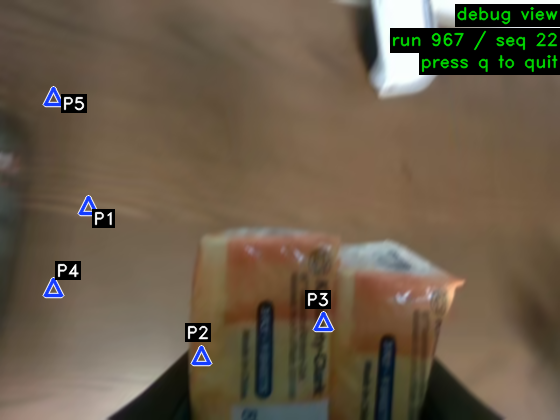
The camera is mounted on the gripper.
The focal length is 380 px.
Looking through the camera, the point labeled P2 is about 6.9 centimetres away.
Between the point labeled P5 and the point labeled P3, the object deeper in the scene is the point labeled P5.
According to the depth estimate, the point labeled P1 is 43.8 centimetres from the camera.
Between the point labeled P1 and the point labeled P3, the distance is 43.1 centimetres.
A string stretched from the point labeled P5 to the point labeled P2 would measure 48.5 centimetres.
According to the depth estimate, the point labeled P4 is 41.4 centimetres from the camera.
